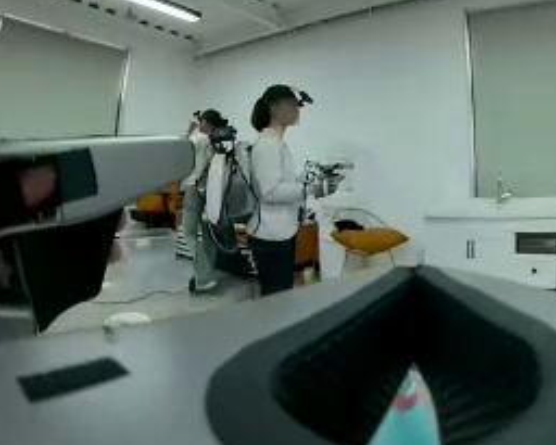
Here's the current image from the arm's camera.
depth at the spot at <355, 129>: 3.02 metres
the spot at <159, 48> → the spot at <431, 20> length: 3.89 metres
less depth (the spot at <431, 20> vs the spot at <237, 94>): The spot at <431, 20>
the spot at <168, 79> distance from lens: 4.73 metres
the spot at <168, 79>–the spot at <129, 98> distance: 0.64 metres
